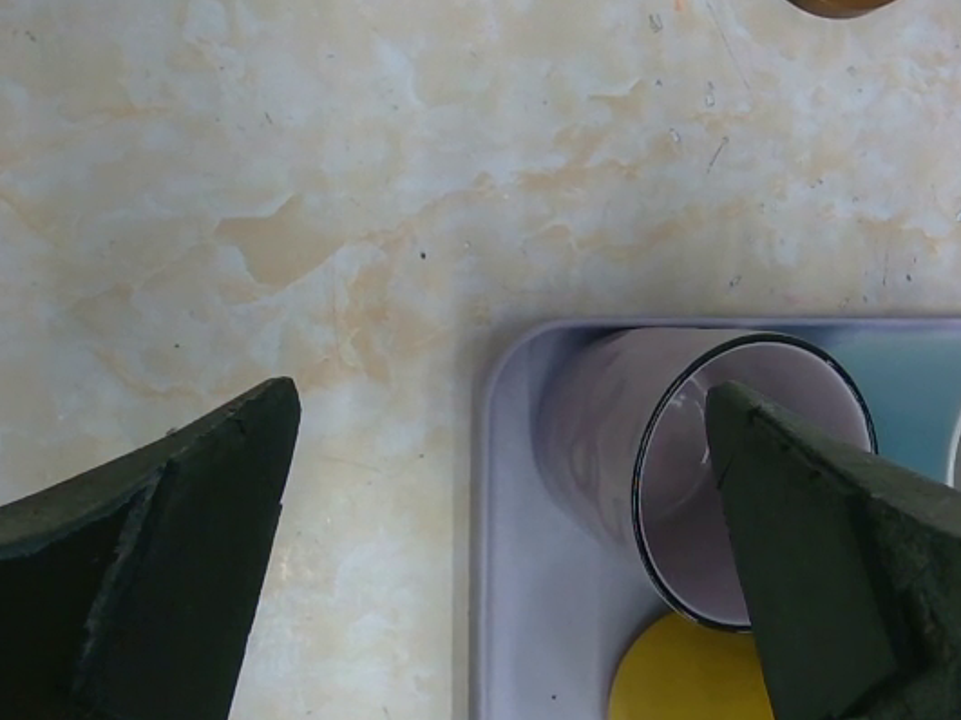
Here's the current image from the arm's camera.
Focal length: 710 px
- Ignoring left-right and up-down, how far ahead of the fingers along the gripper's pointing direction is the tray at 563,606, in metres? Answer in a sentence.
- Along the tool axis, the tray at 563,606 sits beyond the tool tip by 0.010 meters.
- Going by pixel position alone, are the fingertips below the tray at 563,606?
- No.
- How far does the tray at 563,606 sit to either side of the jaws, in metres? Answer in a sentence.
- The off-center distance of the tray at 563,606 from the gripper centerline is 0.025 meters right.
